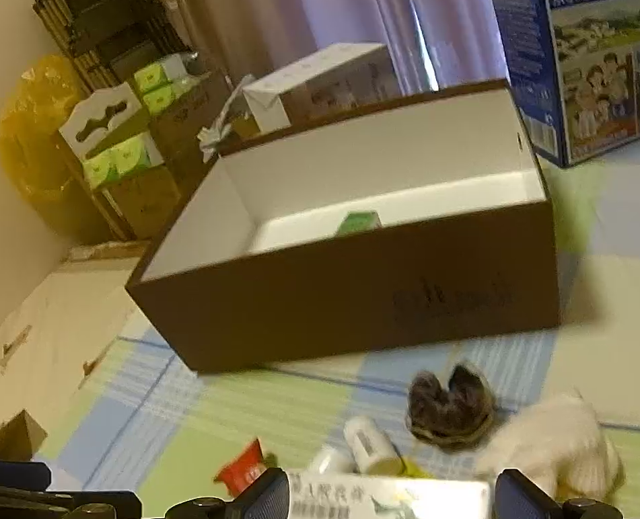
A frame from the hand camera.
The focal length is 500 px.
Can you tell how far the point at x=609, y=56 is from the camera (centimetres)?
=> 45 cm
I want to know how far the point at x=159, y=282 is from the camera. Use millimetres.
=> 393 mm
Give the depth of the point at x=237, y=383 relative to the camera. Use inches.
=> 17 in
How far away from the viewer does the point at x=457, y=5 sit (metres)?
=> 1.36 m
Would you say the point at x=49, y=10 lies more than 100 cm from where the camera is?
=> Yep
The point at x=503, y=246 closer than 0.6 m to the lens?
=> Yep
